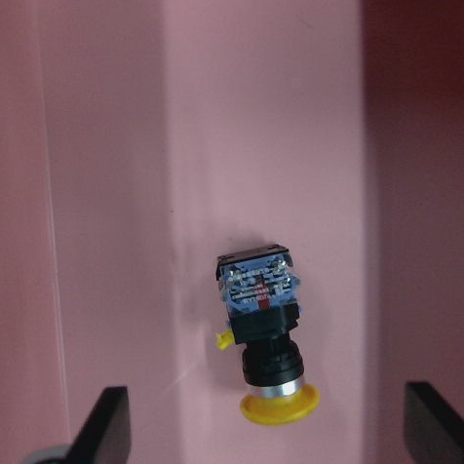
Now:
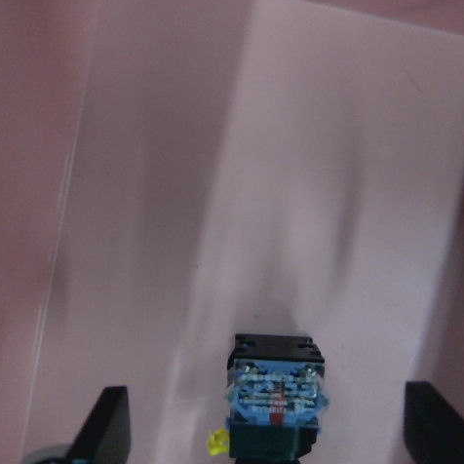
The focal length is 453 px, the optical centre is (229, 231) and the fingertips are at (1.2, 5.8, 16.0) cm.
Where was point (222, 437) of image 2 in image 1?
[227, 335]
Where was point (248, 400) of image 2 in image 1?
[238, 295]
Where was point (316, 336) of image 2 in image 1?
[281, 242]
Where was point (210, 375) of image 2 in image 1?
[205, 296]
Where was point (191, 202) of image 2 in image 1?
[154, 160]
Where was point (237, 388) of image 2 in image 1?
[228, 289]
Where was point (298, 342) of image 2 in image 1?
[267, 247]
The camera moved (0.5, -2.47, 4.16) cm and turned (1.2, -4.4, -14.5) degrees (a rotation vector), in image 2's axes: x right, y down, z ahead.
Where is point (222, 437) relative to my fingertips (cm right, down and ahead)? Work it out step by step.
In image 1: (227, 335)
Lens distortion: small
With the camera's turn undone = (227, 335) rotated by (-1.2, 4.4, 14.5) degrees = (234, 346)
Parallax in y = 346 - 437 = -91 px
Pixels from centre = 346 - 231 = 115 px
Depth = (focal length × move down - pixels from centre × move ahead) / parallax = (453 × (-2.47) - 115 × 4.16) / (-91) = (-1118.91 - 478.4) / (-91) = -1597.31 / (-91) = 17.6 cm
Right of the camera = (x - centre x) × depth / focal length = (222 - 229) × 17.6 / 453 = -0.3 cm
Down from the camera = (y - centre y) × depth / focal length = (437 - 231) × 17.6 / 453 = 8.0 cm
From the fingertips = (right, down, depth) - fingertips = (-0.3, 8.0, 17.6) - (1.2, 5.8, 16.0) = (-1.5, 2.2, 1.6) cm
Would the fingertips close on that exact spot? no
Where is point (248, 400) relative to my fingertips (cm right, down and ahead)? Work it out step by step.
In image 1: (238, 295)
Lens distortion: small
With the camera's turn undone = (238, 295) rotated by (-1.2, 4.4, 14.5) degrees = (255, 309)
Parallax in y = 309 - 400 = -91 px
Pixels from centre = 309 - 231 = 78 px
Depth = (focal length × move down - pixels from centre × move ahead) / parallax = (453 × (-2.47) - 78 × 4.16) / (-91) = (-1118.91 - 324.48) / (-91) = -1443.39 / (-91) = 15.9 cm
Right of the camera = (x - centre x) × depth / focal length = (248 - 229) × 15.9 / 453 = 0.7 cm
Down from the camera = (y - centre y) × depth / focal length = (400 - 231) × 15.9 / 453 = 5.9 cm
From the fingertips = (right, down, depth) - fingertips = (0.7, 5.9, 15.9) - (1.2, 5.8, 16.0) = (-0.5, 0.1, -0.1) cm
Would the fingertips close on that exact spot? yes
